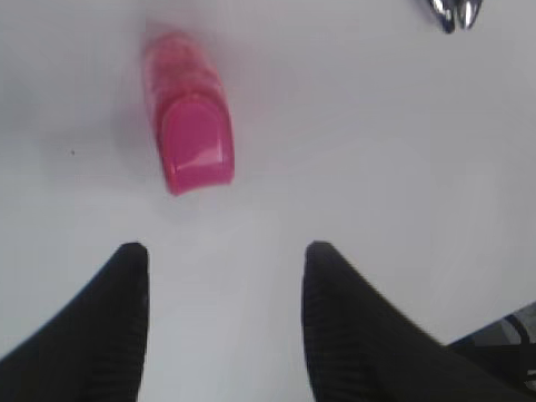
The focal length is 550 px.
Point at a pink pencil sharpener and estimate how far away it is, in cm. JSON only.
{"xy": [189, 129], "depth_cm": 12.9}
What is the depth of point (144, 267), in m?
0.11
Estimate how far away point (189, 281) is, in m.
0.20
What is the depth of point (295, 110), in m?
0.17
